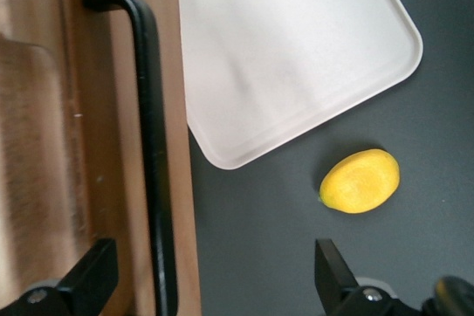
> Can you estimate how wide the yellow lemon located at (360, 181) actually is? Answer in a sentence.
The span of the yellow lemon located at (360, 181) from edge to edge is 6 cm.
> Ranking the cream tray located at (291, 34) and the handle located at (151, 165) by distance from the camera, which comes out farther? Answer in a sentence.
Measured from the camera, the farther of the cream tray located at (291, 34) and the handle located at (151, 165) is the cream tray.
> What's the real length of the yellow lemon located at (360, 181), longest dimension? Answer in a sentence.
The physical length of the yellow lemon located at (360, 181) comes to roughly 9 cm.
